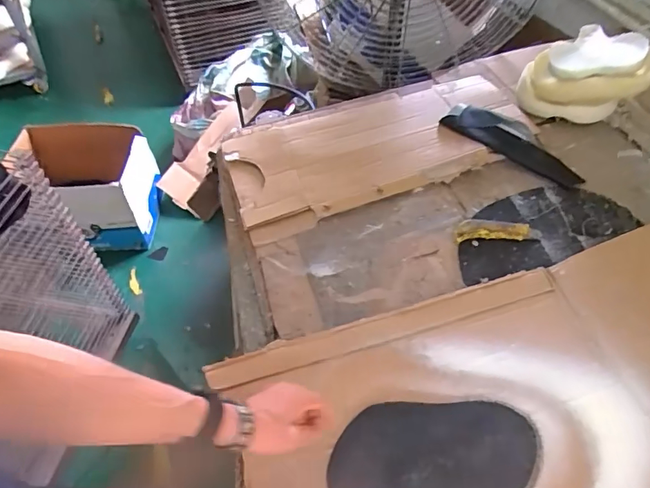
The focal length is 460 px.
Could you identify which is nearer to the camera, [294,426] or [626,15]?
[294,426]

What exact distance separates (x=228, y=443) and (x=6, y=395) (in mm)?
214

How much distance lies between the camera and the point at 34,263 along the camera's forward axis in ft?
3.970

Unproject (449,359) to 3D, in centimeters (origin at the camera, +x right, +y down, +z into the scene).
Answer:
(18.3, 16.9, 68.1)

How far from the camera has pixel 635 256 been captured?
74.0 centimetres

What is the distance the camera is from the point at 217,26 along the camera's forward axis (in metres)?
2.238

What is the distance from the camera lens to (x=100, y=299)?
141.5 cm

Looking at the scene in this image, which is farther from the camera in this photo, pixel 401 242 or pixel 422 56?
pixel 422 56

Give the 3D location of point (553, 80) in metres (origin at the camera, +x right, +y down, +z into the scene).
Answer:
(0.452, -0.323, 0.909)

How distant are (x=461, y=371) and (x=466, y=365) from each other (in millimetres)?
13

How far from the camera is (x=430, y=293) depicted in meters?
0.748

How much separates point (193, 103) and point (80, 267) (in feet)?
3.421

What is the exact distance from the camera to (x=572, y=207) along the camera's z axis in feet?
2.749

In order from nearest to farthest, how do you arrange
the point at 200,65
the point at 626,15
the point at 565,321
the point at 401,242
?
the point at 565,321 < the point at 401,242 < the point at 626,15 < the point at 200,65

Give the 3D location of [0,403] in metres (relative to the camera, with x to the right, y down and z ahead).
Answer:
(-0.244, 0.120, 0.355)

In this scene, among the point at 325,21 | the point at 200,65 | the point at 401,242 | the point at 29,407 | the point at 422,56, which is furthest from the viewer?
the point at 200,65

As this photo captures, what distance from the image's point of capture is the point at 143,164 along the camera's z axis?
5.990 feet

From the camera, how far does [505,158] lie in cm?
90.1

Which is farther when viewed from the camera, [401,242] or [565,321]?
[401,242]

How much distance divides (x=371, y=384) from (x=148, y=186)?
1471 millimetres

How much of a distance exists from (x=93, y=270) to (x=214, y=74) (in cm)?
111.1

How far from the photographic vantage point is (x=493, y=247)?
0.791 m

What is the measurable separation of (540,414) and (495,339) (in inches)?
4.65
